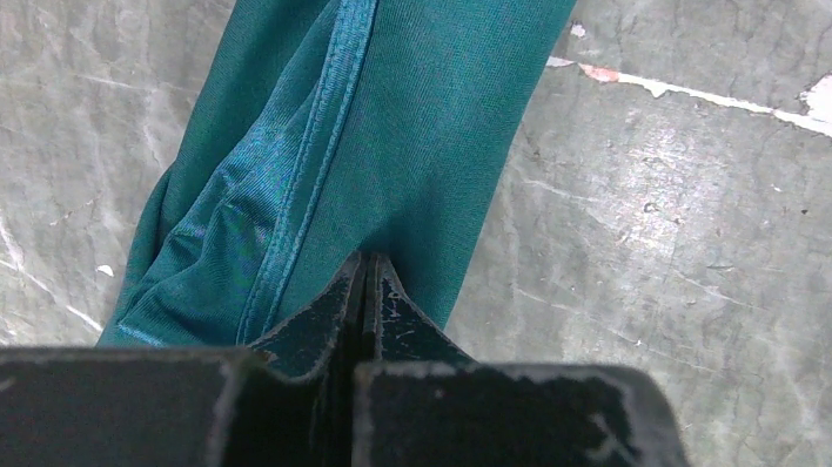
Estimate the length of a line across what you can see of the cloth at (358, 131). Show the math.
True size ≈ 8.7 cm
Endpoints: (210, 69), (494, 188)
Apparent size = sqrt((494 - 210)^2 + (188 - 69)^2) = 308 px
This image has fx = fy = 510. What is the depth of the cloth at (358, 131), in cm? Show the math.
Depth = focal length * true size / apparent size = 510 * 8.7 / 308 = 14.4 cm
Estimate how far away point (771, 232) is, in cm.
13.6
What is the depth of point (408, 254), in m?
0.14
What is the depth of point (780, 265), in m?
0.14
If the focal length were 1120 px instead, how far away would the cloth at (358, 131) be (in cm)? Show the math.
Depth = focal length * true size / apparent size = 1120 * 8.7 / 308 = 31.6 cm
